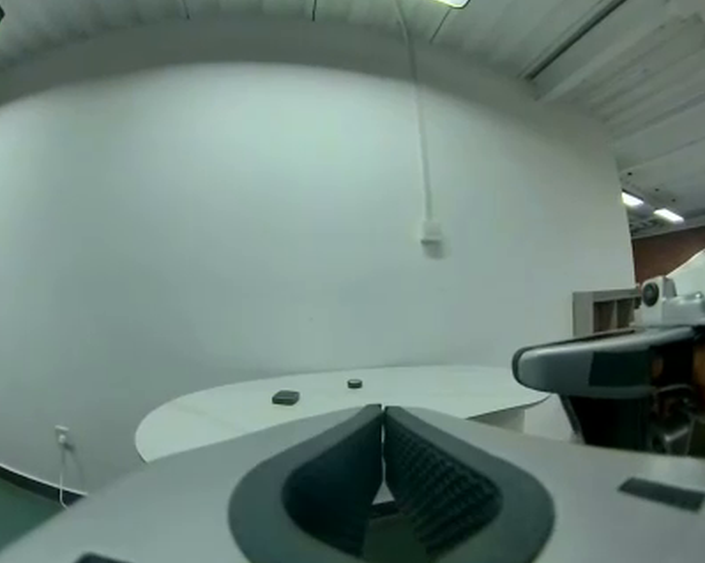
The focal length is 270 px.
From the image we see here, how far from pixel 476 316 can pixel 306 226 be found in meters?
0.888

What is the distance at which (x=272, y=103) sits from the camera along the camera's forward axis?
109.8cm

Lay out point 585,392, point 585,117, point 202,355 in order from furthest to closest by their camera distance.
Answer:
point 585,117
point 202,355
point 585,392

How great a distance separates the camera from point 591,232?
140.4 cm

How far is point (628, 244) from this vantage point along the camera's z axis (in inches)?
59.12

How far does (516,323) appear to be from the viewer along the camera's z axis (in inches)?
48.85

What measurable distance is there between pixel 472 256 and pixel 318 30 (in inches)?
59.18

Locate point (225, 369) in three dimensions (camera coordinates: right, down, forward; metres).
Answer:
(-0.515, 0.354, 1.016)

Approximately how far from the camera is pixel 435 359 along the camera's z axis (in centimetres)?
115.0

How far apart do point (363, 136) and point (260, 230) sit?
2.086 ft

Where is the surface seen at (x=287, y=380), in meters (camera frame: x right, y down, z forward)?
(-0.248, 0.369, 0.966)

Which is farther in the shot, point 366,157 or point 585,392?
point 366,157

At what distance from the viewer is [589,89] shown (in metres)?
1.350

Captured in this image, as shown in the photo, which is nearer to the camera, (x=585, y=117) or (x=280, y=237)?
(x=280, y=237)

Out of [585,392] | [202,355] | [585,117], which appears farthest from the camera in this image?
[585,117]

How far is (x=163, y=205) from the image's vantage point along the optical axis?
3.301 feet

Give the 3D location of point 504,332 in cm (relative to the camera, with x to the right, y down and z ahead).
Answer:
(77.1, 26.9, 122.3)

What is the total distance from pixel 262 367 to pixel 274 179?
2.558 ft

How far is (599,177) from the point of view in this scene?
147.5cm

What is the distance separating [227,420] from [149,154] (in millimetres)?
1155

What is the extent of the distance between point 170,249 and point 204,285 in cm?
21.0

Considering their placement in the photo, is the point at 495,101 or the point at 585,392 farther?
the point at 495,101

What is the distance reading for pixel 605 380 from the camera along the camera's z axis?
0.110 metres
